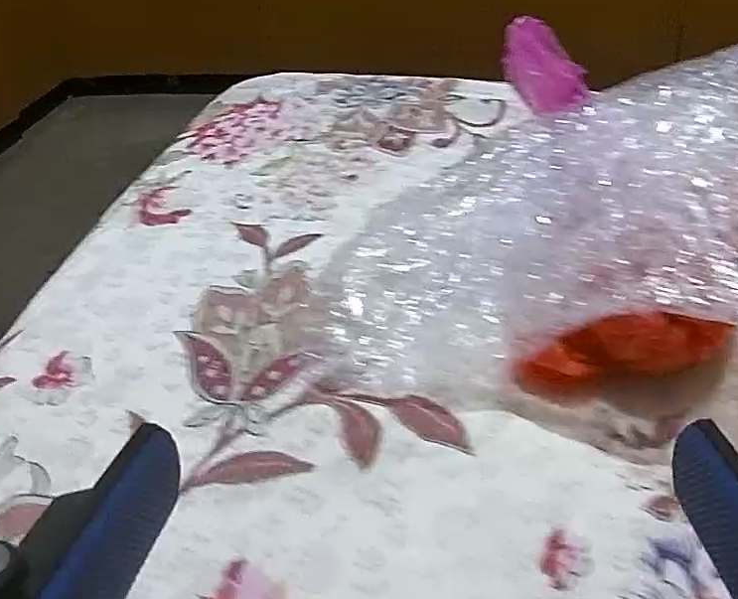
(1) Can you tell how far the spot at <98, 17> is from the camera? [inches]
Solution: 63.8in
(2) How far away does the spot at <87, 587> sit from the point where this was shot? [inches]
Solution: 2.9in
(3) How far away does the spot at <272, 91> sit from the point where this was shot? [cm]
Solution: 43.3cm
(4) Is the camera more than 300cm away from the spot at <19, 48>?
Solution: No
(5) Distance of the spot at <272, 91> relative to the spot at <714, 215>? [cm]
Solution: 34.6cm
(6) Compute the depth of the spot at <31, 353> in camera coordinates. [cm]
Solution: 23.5cm
